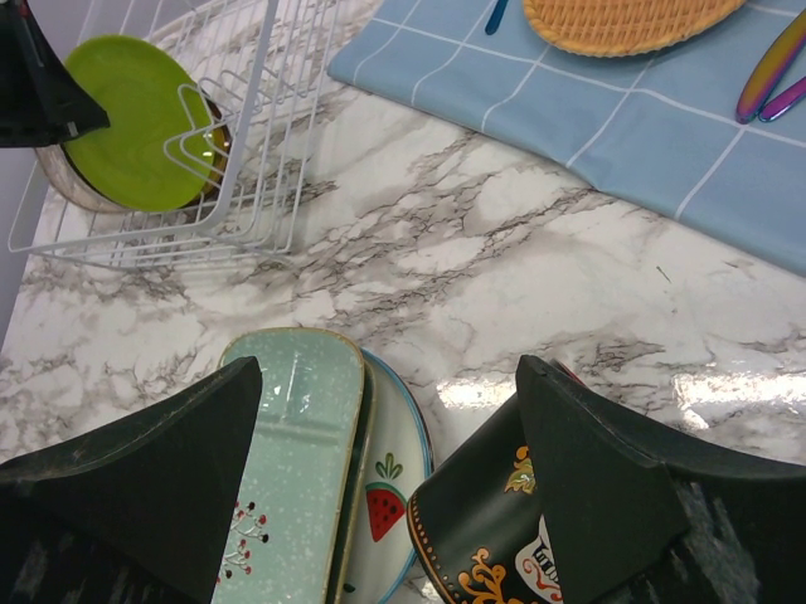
- State the lateral offset of the teal plate @ (x=278, y=554) with respect to the gripper tips. (in inches) Round it.
= left by 3
